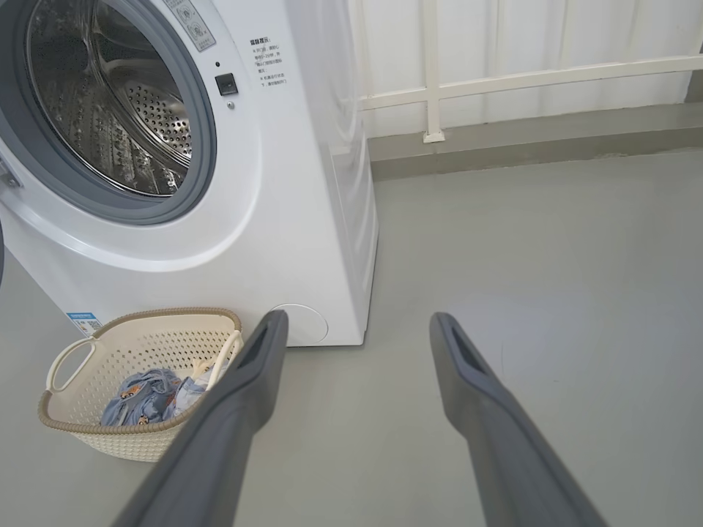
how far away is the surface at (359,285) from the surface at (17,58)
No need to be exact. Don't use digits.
Fifty-seven centimetres.
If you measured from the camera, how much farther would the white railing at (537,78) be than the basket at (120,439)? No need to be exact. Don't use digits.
Fifty-six centimetres.
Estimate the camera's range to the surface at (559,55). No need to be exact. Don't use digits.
One hundred centimetres.
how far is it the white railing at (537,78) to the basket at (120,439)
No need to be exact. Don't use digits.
One hundred twenty-five centimetres.
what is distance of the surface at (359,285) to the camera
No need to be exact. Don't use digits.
Sixty centimetres.
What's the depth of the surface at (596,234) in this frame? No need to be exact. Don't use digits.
Seventy-eight centimetres.
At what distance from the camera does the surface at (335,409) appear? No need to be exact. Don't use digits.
Fifty-six centimetres.
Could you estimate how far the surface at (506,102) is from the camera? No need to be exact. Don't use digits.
One hundred eighteen centimetres.
